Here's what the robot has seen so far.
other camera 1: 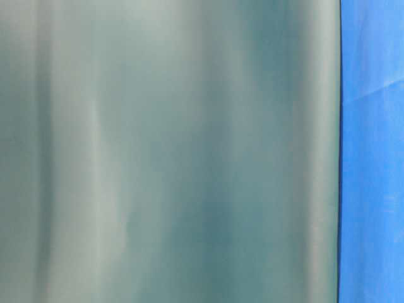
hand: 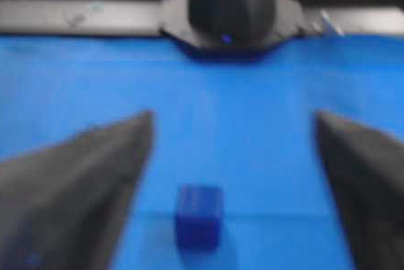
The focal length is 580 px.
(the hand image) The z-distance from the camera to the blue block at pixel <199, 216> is 47.3 centimeters.
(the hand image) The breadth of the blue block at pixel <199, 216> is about 3.9 centimeters.
